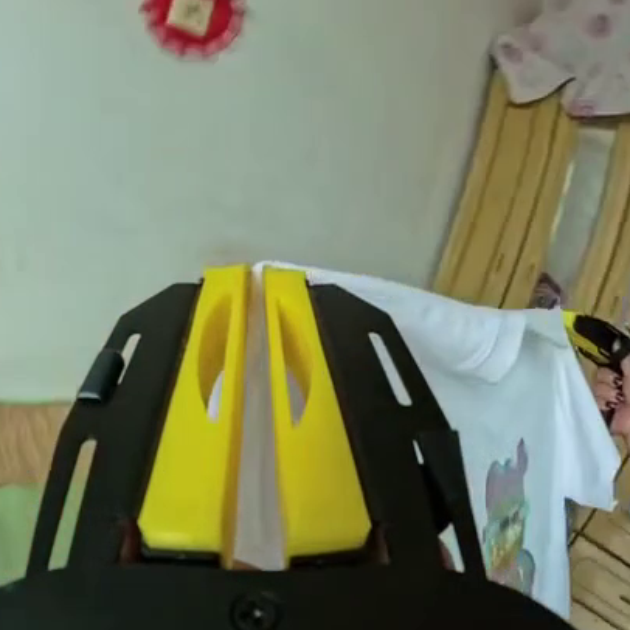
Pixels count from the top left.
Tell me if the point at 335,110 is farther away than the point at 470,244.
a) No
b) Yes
a

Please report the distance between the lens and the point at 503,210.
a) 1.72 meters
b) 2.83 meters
a

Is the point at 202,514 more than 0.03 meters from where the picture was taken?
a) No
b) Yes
b

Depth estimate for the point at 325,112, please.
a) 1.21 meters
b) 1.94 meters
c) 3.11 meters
a

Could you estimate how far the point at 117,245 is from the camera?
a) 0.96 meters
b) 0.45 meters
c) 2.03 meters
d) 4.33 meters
a

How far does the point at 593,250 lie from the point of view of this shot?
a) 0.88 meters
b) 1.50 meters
b

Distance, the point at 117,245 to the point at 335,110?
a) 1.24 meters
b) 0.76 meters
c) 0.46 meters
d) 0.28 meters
b

